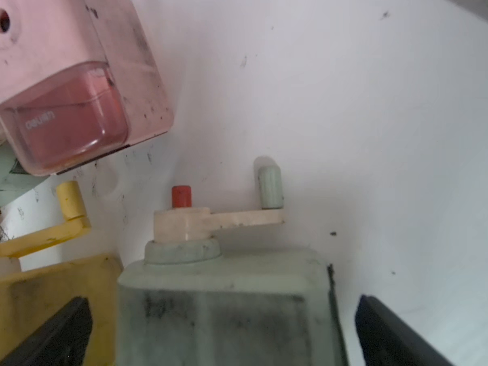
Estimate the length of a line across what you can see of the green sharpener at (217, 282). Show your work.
Actual size ≈ 7.5 cm
Edges: (117, 282), (332, 282)
Apparent size = 332 − 117 = 215 px
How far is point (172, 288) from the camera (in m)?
0.093
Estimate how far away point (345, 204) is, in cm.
13.0
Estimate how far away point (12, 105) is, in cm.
11.2
